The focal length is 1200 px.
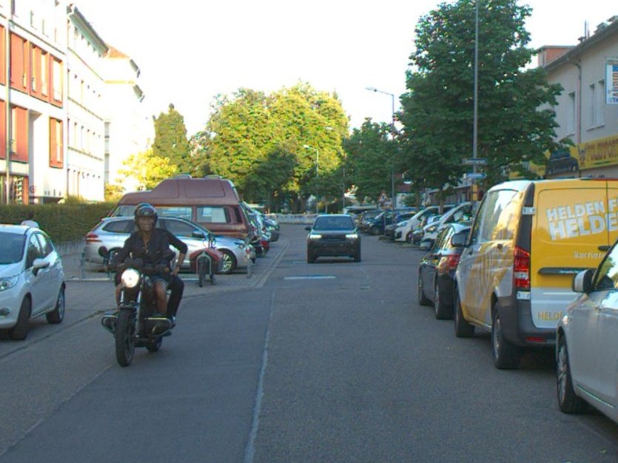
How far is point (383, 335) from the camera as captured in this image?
1526 centimetres

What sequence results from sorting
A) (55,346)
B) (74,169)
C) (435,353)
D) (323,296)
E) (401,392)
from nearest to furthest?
(401,392) < (435,353) < (55,346) < (323,296) < (74,169)

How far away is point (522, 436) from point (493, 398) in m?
1.78

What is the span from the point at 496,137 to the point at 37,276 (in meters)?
28.6

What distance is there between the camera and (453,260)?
1766 centimetres

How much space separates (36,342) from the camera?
16140 millimetres

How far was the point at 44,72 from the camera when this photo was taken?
69.7 meters

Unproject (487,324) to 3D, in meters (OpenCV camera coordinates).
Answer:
(2.06, 1.02, 13.74)

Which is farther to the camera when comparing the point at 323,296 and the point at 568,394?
the point at 323,296

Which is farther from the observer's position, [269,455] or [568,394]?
[568,394]

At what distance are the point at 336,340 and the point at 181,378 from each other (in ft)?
11.3

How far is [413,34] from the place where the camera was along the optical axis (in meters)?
42.7

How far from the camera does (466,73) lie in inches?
1622

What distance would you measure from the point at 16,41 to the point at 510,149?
101 feet

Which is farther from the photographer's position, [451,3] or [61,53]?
[61,53]

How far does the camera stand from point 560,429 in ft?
28.3

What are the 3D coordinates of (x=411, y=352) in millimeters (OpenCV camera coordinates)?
(1153, 1292, 13337)

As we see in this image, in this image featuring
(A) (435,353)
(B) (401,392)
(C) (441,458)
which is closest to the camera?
(C) (441,458)

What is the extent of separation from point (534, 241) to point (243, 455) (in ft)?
15.1

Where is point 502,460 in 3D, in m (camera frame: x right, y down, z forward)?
(1.20, 1.35, 7.39)

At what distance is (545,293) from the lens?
37.0 feet

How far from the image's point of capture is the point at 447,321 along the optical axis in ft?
57.1

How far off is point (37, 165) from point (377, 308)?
52.3m
